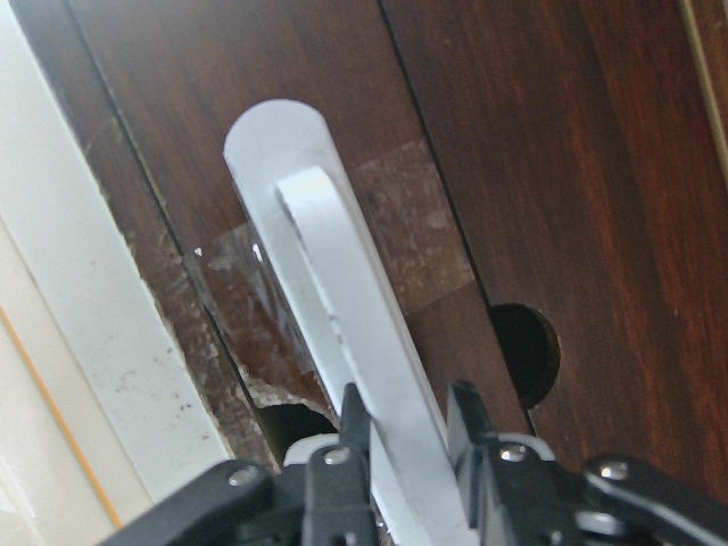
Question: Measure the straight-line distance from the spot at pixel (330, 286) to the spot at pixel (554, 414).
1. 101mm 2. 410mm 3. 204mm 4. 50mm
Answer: 1. 101mm

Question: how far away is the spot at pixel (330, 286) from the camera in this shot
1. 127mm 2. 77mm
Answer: 1. 127mm

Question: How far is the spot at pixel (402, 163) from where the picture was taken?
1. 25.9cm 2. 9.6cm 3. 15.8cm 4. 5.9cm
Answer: 3. 15.8cm

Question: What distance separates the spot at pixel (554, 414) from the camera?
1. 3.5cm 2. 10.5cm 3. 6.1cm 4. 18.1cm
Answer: 4. 18.1cm

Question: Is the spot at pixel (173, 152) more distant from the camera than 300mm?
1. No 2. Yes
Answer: 1. No

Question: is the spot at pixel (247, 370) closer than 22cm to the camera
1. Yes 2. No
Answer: 1. Yes

